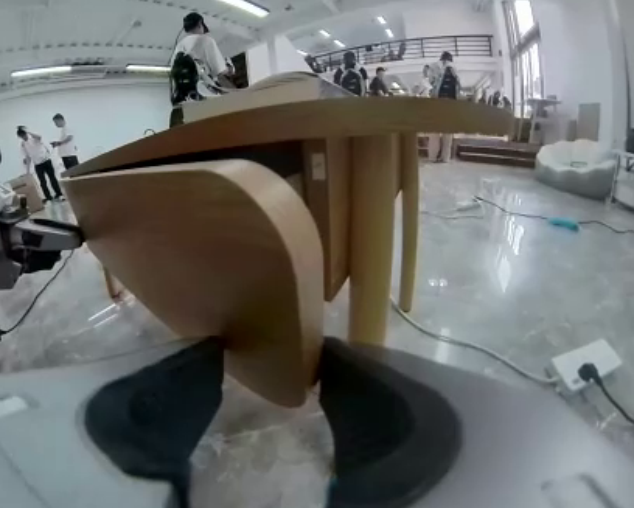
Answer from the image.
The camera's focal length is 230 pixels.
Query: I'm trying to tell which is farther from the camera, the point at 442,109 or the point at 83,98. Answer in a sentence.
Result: Of the point at 442,109 and the point at 83,98, the more distant from the viewpoint is the point at 83,98.
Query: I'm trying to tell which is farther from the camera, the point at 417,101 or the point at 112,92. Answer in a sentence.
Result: Of the point at 417,101 and the point at 112,92, the more distant from the viewpoint is the point at 112,92.
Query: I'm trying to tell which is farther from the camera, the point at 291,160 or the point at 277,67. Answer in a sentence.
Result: Of the point at 291,160 and the point at 277,67, the more distant from the viewpoint is the point at 277,67.
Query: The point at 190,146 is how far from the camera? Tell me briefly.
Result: The camera depth at the point at 190,146 is 109 mm.
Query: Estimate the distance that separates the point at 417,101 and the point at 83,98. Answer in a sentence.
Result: The point at 83,98 lies at a distance from the point at 417,101 of about 6587 mm.
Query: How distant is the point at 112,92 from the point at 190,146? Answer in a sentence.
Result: The estimated distance from the point at 112,92 to the point at 190,146 is 6699 mm.
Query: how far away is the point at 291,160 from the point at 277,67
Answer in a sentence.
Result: The actual distance between the point at 277,67 and the point at 291,160 is close to 5513 mm.
